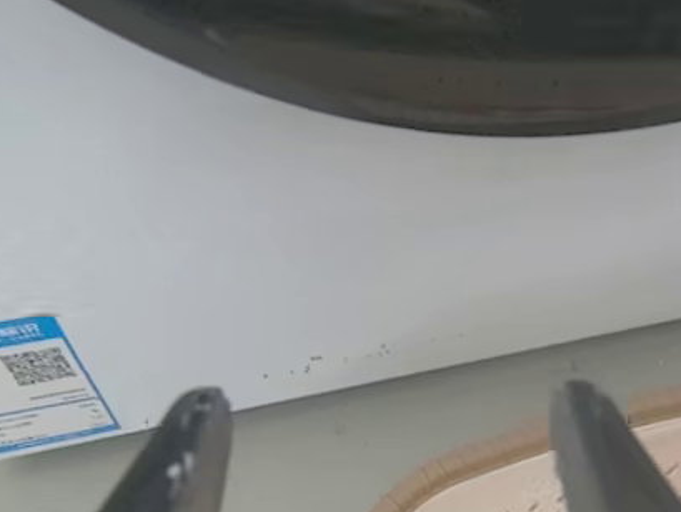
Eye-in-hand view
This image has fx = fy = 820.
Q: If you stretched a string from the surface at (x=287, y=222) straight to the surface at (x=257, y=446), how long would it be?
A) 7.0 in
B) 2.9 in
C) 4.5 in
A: A
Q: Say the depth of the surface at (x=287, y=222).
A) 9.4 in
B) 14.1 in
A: B
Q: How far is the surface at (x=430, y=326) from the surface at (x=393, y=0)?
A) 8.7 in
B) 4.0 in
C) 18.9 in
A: A
